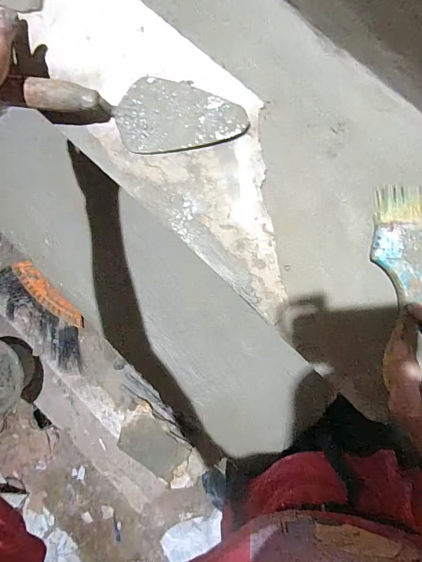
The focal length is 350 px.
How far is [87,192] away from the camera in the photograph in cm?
70.2

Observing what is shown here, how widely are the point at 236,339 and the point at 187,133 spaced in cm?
39.7

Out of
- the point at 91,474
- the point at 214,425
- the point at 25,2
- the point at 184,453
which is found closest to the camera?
the point at 25,2

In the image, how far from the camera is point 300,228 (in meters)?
0.400

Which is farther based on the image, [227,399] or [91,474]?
[91,474]

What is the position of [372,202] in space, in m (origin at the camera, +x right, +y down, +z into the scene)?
(0.174, -0.085, 0.380)

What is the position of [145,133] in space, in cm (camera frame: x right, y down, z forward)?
(-7.8, -17.6, 42.0)

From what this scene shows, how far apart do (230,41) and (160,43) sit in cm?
8.4

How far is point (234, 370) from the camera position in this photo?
68.1 cm

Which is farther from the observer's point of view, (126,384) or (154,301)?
(126,384)

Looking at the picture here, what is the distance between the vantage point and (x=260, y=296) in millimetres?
401

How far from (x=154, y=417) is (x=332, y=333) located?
0.665m

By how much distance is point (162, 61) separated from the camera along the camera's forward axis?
420 mm

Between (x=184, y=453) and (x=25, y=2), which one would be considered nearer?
(x=25, y=2)

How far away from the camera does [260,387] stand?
2.201 ft

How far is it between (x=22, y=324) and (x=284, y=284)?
868 mm

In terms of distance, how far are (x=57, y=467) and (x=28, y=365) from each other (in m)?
0.651

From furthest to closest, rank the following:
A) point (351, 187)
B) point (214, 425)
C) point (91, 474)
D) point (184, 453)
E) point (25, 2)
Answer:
point (91, 474) > point (184, 453) > point (214, 425) > point (25, 2) > point (351, 187)

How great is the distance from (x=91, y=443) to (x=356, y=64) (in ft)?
4.361

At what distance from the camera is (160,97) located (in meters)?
0.415

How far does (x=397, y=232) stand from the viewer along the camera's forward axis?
36.2cm

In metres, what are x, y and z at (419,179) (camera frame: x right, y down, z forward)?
(0.216, -0.105, 0.365)

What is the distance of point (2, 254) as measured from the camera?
1.006 meters
